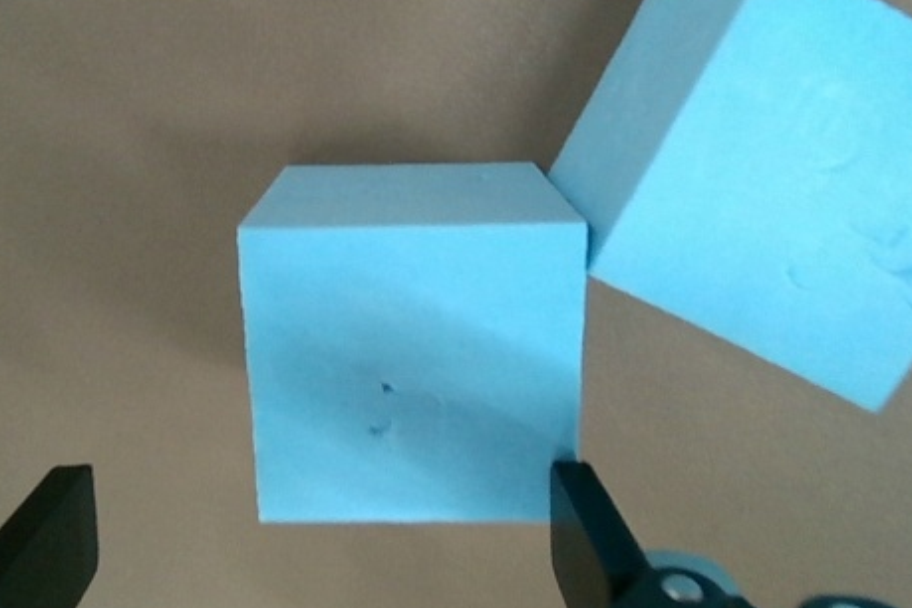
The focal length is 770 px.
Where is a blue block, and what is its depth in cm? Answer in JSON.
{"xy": [414, 334], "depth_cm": 13.9}
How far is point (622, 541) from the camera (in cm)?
11.8
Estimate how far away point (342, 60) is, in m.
0.188
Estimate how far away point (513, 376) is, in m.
0.140
